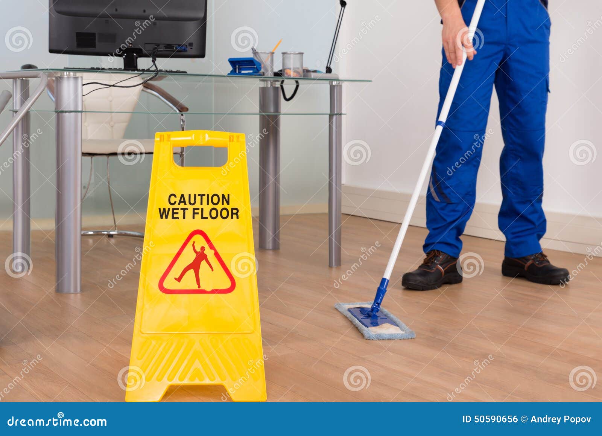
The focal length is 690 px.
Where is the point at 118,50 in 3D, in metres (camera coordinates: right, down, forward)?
(-0.62, -0.57, 2.34)

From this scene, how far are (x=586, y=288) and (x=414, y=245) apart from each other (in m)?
0.99

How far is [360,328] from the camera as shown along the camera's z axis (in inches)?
73.7

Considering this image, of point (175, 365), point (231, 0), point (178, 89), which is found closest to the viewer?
point (175, 365)

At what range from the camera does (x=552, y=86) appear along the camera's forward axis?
3309 millimetres

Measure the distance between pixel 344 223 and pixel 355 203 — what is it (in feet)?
1.46

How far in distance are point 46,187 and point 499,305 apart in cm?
260

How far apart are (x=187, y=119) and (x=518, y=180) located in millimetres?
2137

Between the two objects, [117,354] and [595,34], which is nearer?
[117,354]

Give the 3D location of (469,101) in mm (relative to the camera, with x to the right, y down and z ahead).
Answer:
(577, -397, 2369)

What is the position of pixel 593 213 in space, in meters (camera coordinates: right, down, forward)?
(1.33, -0.02, 3.15)

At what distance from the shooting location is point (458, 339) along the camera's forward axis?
1.83 m

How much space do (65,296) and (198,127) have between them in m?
2.00

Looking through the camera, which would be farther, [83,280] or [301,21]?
[301,21]

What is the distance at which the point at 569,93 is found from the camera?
10.6 ft

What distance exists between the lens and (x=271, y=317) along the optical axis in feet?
6.65

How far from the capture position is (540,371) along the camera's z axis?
1.59 metres

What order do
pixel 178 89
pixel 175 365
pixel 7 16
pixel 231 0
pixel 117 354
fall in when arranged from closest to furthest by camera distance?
pixel 175 365, pixel 117 354, pixel 178 89, pixel 7 16, pixel 231 0

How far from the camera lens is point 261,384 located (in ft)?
4.58

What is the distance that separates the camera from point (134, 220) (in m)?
4.06

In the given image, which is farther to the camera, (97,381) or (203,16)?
(203,16)

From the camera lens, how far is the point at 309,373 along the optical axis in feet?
5.08

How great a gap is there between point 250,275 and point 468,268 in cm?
153
